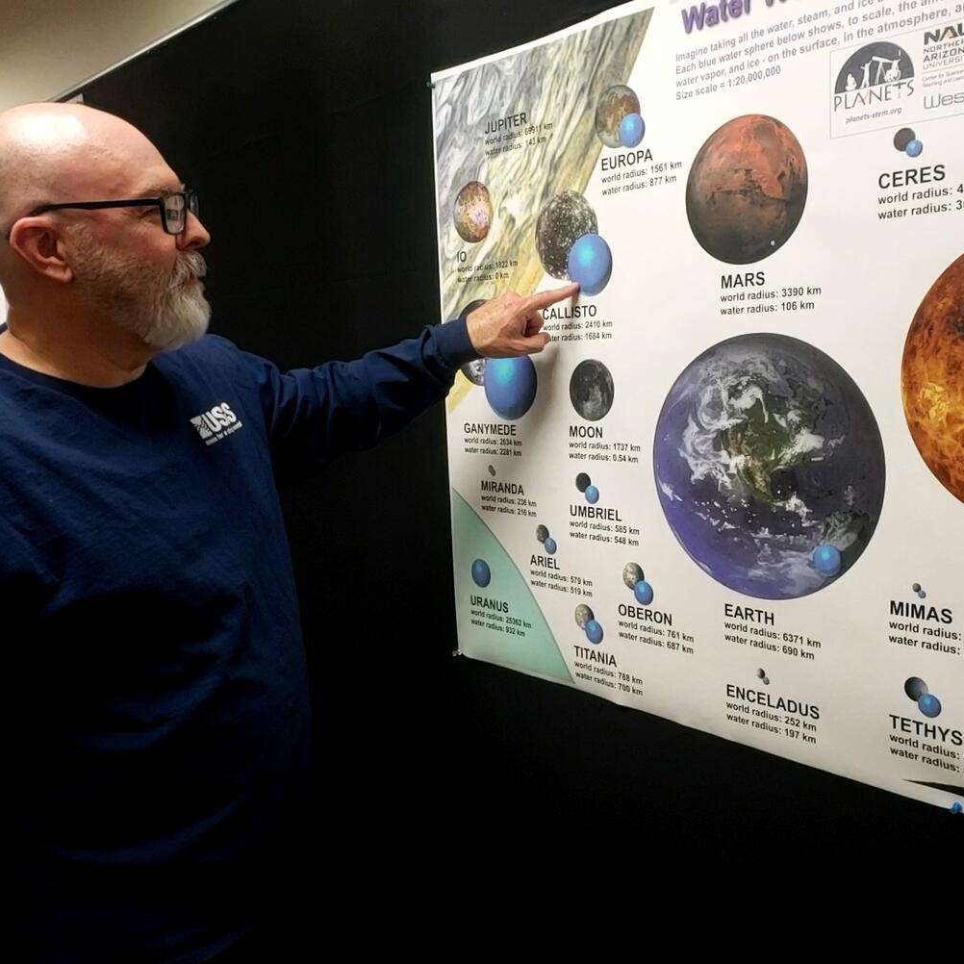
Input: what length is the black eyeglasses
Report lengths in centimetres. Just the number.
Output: 13.5
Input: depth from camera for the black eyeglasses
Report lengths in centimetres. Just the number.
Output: 77.7
